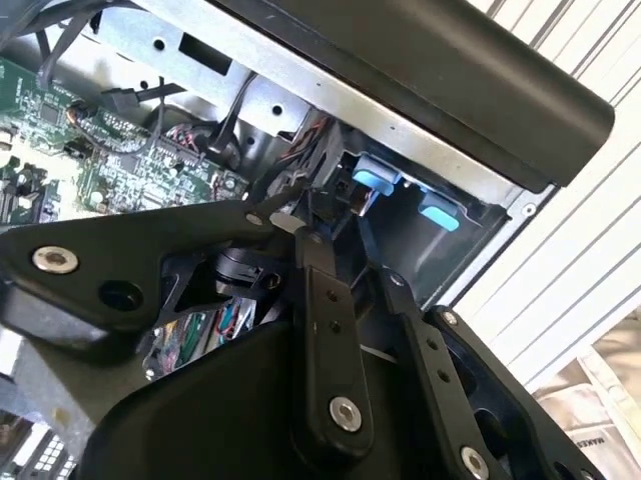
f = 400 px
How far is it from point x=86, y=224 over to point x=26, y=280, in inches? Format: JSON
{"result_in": 0.7}

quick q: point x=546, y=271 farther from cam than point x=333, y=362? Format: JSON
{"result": true}

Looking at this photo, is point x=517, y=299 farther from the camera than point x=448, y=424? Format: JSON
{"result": true}

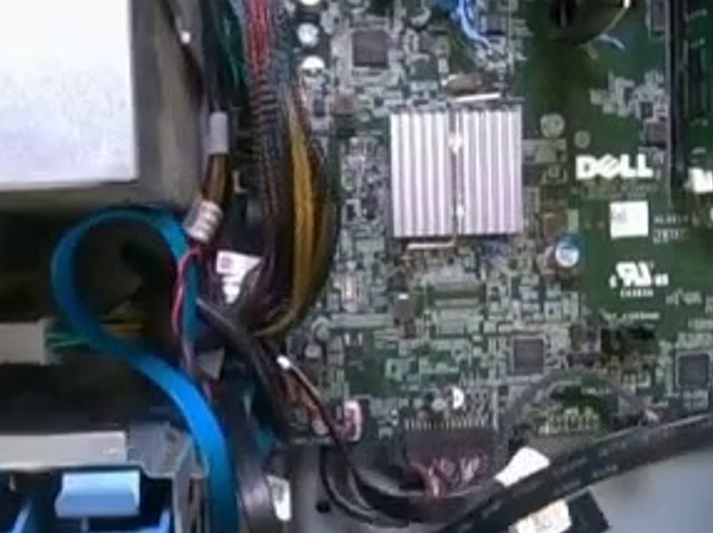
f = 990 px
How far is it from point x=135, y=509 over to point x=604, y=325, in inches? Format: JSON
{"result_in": 7.8}

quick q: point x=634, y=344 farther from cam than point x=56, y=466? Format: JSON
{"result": true}

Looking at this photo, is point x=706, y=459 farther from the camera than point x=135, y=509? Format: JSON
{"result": true}

